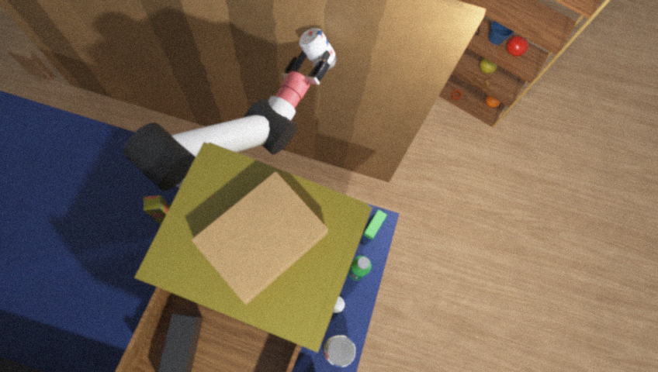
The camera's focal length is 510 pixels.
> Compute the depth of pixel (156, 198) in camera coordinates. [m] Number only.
1.28
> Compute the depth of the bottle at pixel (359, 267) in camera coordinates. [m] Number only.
1.29
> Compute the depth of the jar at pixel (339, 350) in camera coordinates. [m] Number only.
1.24
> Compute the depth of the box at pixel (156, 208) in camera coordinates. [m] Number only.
1.27
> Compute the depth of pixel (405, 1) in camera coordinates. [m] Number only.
1.17
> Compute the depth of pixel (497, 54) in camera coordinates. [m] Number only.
2.05
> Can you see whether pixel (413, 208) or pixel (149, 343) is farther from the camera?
pixel (413, 208)
